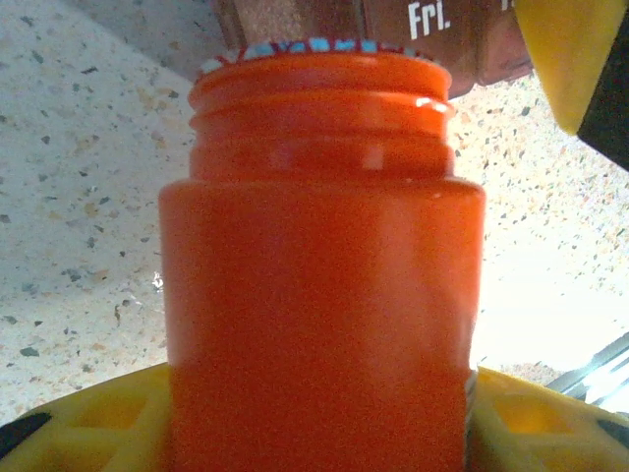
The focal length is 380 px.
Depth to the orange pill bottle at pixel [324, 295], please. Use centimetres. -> Looks like 5.5 centimetres.
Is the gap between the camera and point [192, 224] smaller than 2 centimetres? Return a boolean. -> false
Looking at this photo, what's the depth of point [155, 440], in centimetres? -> Its depth is about 6.3 centimetres.
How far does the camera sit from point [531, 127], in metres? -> 0.141 metres from the camera.
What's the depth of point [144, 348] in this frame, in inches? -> It's about 4.7 inches away.
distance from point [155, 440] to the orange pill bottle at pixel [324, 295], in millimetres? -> approx 39 millimetres
